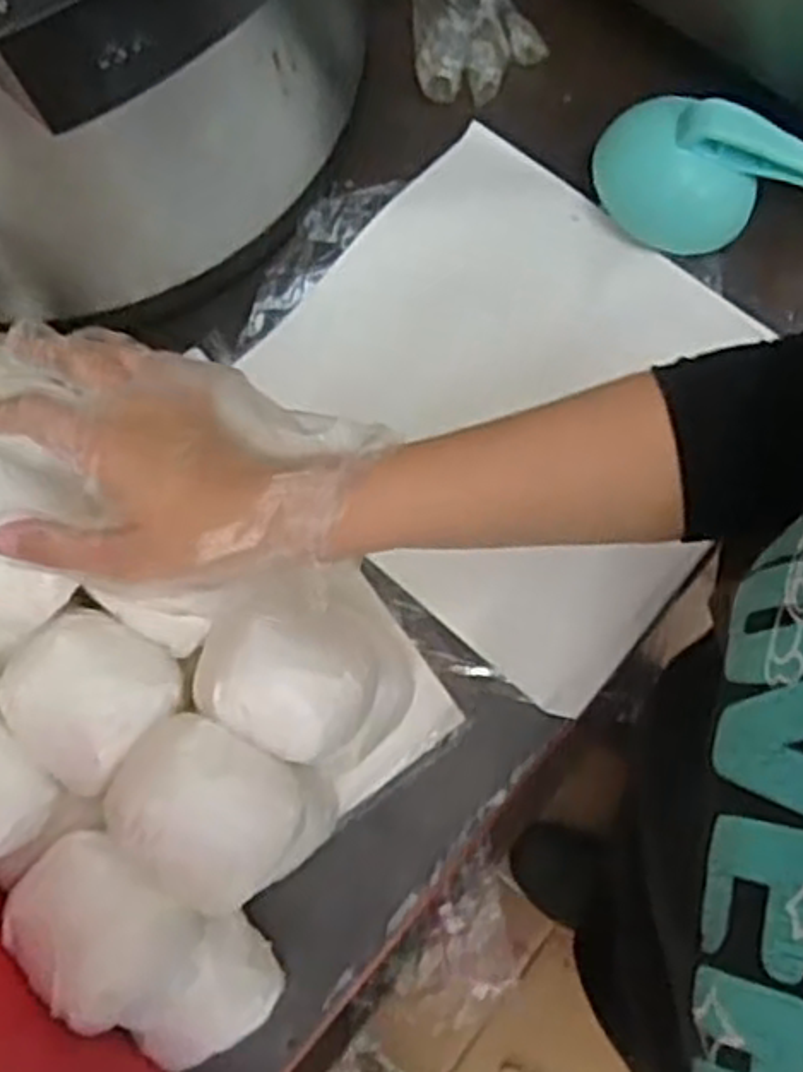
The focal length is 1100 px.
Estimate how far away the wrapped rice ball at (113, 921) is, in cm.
49.2
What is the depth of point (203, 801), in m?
0.463
